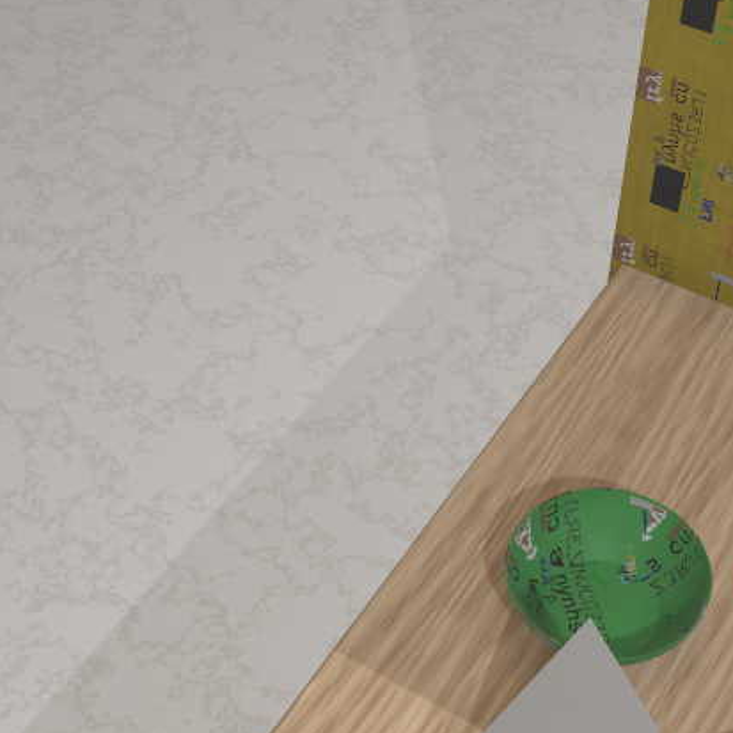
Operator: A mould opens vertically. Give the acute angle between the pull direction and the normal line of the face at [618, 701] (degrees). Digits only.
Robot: 54
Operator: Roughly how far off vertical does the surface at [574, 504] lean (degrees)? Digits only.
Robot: 20
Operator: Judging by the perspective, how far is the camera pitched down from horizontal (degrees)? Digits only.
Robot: 47
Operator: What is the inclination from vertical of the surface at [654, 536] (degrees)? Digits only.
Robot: 32
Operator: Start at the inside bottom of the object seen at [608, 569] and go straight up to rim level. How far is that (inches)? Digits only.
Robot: 1.8
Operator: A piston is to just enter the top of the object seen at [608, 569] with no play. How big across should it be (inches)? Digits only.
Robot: 5.4
